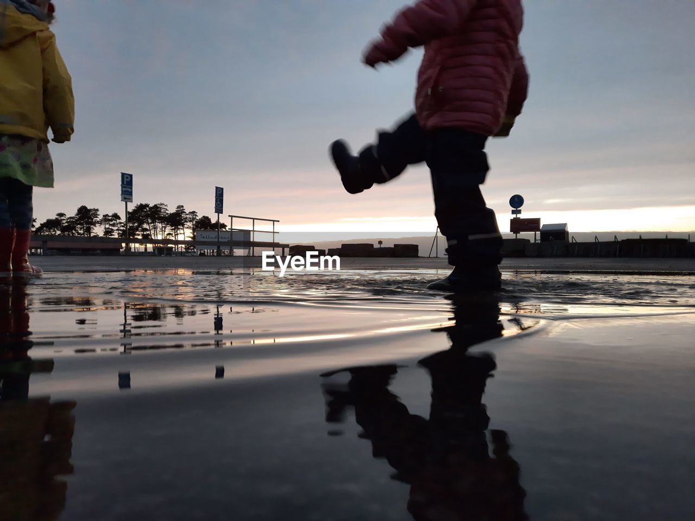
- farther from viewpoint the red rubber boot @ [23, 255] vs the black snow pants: red rubber boot
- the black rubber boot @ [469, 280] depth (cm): 177
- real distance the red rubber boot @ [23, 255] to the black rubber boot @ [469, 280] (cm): 158
